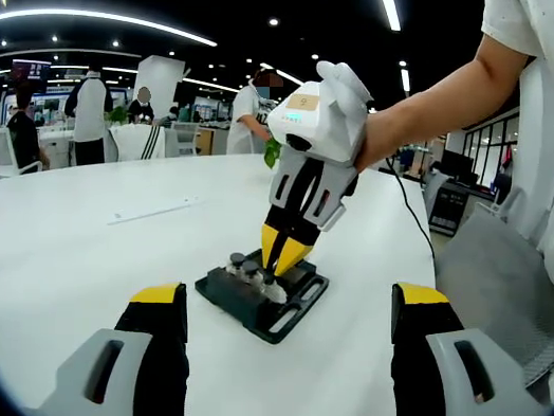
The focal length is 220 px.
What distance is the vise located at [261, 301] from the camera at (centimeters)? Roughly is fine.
approx. 23 centimeters
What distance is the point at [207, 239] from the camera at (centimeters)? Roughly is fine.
approx. 41 centimeters
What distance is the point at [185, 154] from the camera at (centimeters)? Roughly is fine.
approx. 301 centimeters
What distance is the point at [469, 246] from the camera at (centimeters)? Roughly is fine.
approx. 32 centimeters
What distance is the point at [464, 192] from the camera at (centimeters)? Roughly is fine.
approx. 222 centimeters
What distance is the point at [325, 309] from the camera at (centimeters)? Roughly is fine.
approx. 28 centimeters
